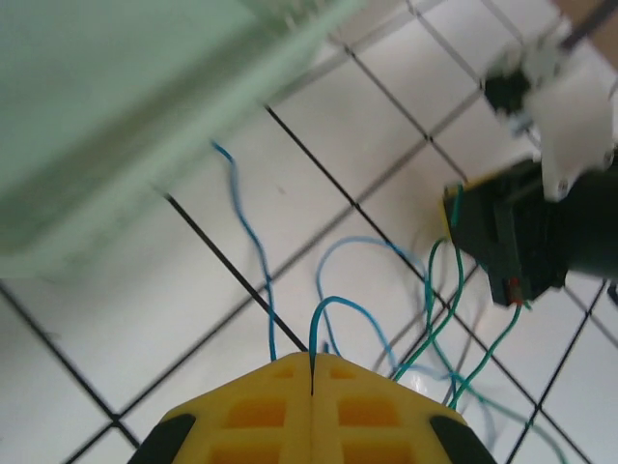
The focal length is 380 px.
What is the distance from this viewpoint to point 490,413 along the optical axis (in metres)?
0.264

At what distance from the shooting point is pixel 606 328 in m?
0.320

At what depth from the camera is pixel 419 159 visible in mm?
314

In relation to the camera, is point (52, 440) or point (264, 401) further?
point (52, 440)

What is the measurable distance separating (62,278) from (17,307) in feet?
0.081

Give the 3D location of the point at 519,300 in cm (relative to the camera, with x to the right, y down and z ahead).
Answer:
(11.6, 3.6, 20.7)

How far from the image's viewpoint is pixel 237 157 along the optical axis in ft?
0.868

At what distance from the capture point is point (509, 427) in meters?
0.265

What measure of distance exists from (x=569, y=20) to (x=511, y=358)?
414 millimetres

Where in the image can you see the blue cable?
(335, 300)

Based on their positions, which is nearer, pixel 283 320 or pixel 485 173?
pixel 283 320

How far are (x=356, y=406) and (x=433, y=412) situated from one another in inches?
0.56

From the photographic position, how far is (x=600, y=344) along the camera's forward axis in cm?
31.3

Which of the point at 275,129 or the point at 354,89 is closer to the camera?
the point at 275,129

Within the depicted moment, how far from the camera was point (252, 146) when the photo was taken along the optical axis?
0.271 metres

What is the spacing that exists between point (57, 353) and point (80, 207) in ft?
0.326

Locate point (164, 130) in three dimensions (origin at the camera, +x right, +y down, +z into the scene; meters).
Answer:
(-0.095, -0.068, 0.252)

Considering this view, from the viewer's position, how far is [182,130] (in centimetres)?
17.0
